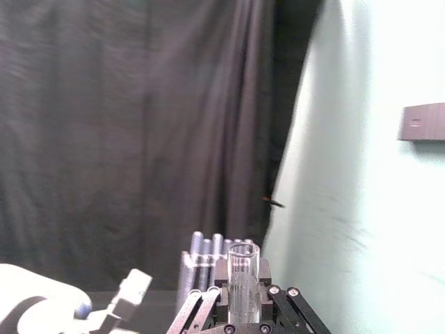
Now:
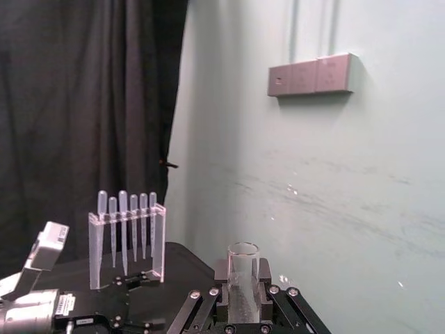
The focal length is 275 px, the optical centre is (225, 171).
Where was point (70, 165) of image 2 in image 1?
[183, 193]
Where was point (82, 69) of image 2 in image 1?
[204, 106]
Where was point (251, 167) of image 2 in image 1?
[369, 221]
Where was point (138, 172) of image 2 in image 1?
[240, 210]
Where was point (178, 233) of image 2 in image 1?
[275, 276]
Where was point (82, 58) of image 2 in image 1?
[205, 97]
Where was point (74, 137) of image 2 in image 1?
[189, 167]
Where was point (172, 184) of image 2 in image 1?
[275, 223]
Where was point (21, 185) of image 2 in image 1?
[143, 205]
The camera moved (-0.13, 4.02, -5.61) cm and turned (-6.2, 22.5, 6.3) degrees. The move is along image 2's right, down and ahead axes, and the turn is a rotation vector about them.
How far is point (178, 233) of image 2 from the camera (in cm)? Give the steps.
Same point in image 1: (275, 276)
Lens distortion: small
With the camera's turn undone = (275, 276) rotated by (6.2, -22.5, -6.3) degrees = (175, 243)
Parallax in y = 243 - 233 = 10 px
Pixels from centre = 243 - 171 = 72 px
Depth = (focal length * move down - pixels from centre * move ahead) / parallax = (275 * 4.02 - 72 * (-5.61)) / 10 = (1105.5 - (-403.92)) / 10 = 1509.42 / 10 = 150.9 cm
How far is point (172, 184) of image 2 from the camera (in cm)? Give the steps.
Same point in image 1: (275, 223)
Lens distortion: small
With the camera's turn undone = (275, 223) rotated by (6.2, -22.5, -6.3) degrees = (170, 193)
Parallax in y = 193 - 184 = 9 px, too small to triangulate
Estimated depth ≈ 156.9 cm
